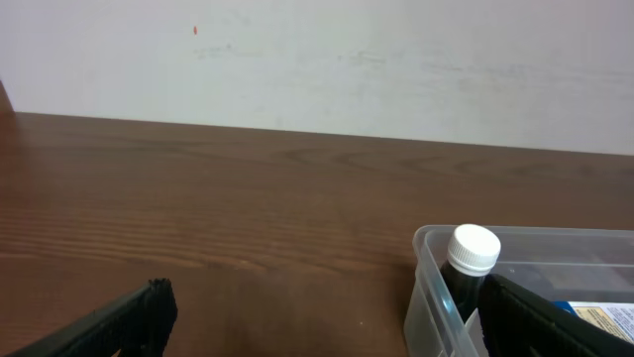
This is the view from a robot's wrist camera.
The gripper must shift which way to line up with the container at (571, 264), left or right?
Looks like right.
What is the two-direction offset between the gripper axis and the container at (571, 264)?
Move the gripper 21.3 centimetres right and 11.1 centimetres down.
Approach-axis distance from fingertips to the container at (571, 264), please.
14.1 centimetres forward.
